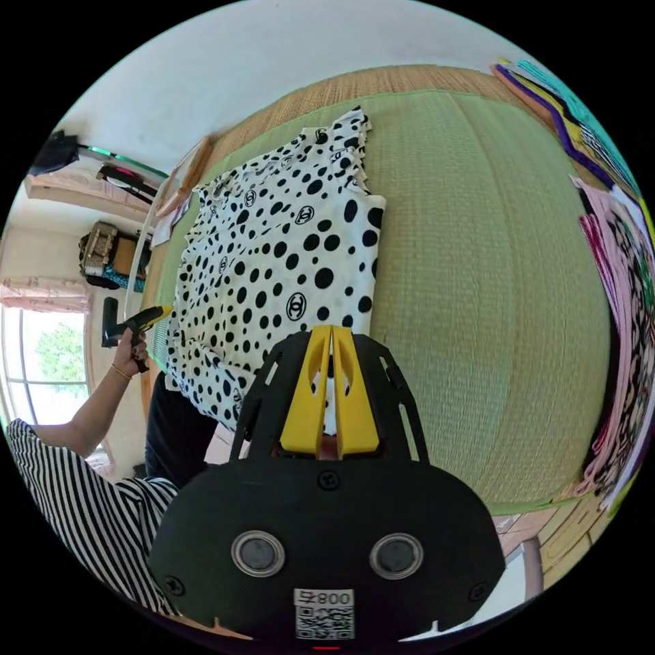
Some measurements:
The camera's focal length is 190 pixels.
depth difference (the spot at (x=177, y=369) farther than the spot at (x=449, y=284)) ... 20.3 cm.
the spot at (x=410, y=176)-the spot at (x=281, y=215) closer to camera ... The spot at (x=410, y=176).
the spot at (x=267, y=175) rearward offset from the spot at (x=329, y=252) ... 7.1 cm.
the spot at (x=402, y=190) distance from lens ... 18.4 cm.
the spot at (x=402, y=190) ↔ the spot at (x=329, y=252) distance ... 12.3 cm.
